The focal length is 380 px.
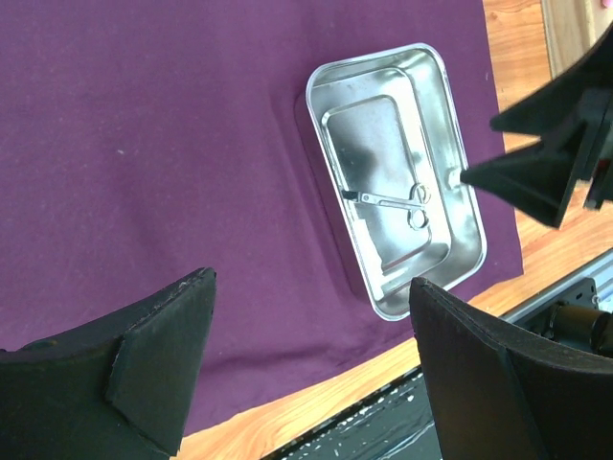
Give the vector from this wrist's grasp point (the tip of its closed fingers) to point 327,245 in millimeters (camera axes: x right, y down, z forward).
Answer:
(15, -6, 219)

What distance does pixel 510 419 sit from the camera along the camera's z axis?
0.233ft

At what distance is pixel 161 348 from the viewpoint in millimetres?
98

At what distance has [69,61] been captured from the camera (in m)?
0.267

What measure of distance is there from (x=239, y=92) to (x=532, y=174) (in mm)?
239

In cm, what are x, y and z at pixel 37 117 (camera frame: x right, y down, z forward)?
(-19.4, -8.2, 26.1)

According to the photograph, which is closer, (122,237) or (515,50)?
(122,237)

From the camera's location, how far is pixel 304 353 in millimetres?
355

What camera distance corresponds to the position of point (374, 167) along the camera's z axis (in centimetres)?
38.8

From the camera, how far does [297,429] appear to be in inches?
14.44

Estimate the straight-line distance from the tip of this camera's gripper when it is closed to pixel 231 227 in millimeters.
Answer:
191

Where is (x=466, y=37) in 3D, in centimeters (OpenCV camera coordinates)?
(18.2, -23.0, 43.5)

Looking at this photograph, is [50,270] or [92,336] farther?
[50,270]

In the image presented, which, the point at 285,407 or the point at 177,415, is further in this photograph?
the point at 285,407

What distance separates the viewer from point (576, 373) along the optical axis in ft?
0.178

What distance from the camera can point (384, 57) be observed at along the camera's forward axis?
1.121 feet

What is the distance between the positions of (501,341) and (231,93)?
0.299m

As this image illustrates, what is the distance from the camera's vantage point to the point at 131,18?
28.4 cm

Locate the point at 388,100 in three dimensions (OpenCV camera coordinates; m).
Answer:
(0.080, -0.139, 0.390)

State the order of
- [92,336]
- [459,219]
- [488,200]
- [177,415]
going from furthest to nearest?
1. [488,200]
2. [459,219]
3. [177,415]
4. [92,336]

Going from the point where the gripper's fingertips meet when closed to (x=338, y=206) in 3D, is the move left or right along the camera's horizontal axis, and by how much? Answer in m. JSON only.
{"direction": "right", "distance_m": 0.024}

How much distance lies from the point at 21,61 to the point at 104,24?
0.063m

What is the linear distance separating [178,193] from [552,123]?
304mm

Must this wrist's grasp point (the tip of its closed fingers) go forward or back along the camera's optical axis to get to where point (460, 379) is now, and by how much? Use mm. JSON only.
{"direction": "back", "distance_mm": 54}

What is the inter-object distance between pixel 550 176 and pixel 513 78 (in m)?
0.300

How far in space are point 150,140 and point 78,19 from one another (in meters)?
0.096

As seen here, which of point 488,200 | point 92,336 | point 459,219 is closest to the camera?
point 92,336
